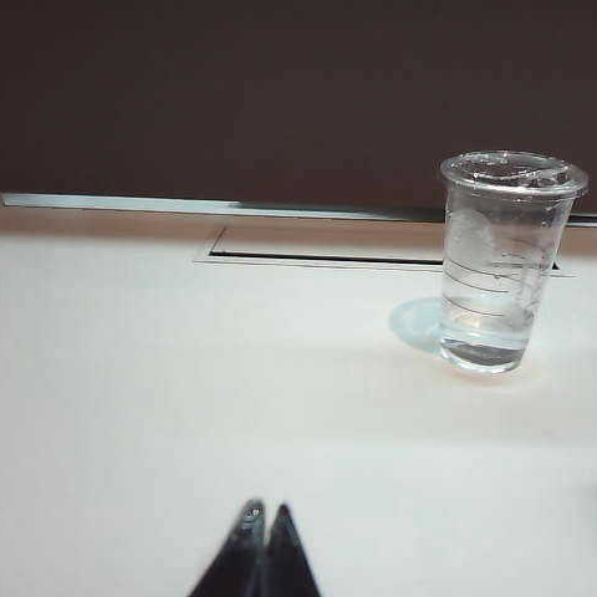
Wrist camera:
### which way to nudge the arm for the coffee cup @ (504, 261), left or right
Right.

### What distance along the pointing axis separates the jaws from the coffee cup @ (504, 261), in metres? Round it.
0.28 m.

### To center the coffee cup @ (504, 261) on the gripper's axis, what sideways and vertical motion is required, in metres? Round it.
Right 0.13 m, down 0.08 m.

